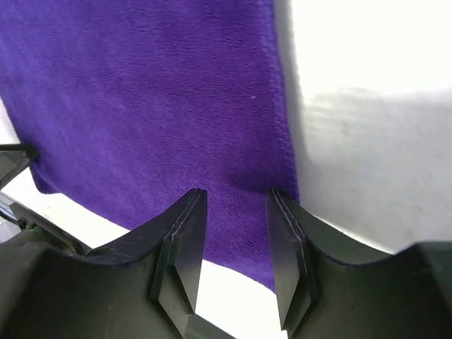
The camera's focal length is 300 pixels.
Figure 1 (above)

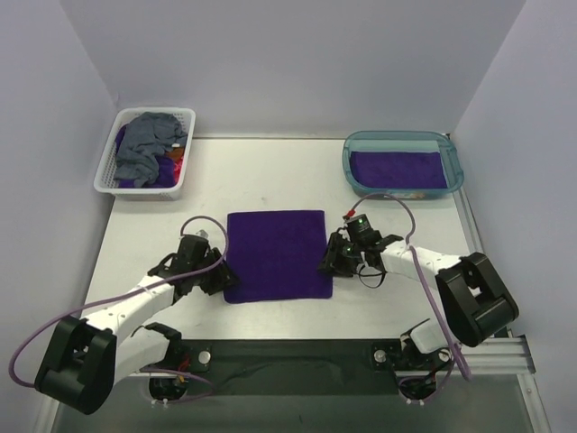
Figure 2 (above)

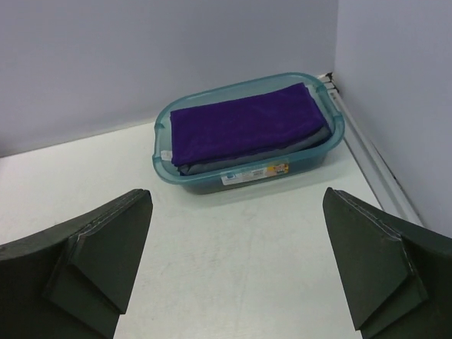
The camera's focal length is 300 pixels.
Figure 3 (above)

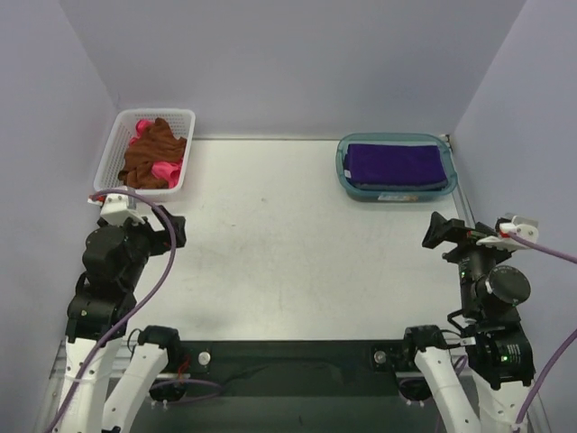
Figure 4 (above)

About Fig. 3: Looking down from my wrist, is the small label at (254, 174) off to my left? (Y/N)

N

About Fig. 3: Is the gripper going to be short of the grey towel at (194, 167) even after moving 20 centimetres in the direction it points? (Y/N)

Y

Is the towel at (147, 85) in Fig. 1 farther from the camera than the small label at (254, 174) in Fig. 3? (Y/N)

N

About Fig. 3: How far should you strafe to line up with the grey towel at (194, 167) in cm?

7.5 centimetres to the left

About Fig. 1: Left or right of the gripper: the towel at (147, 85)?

left

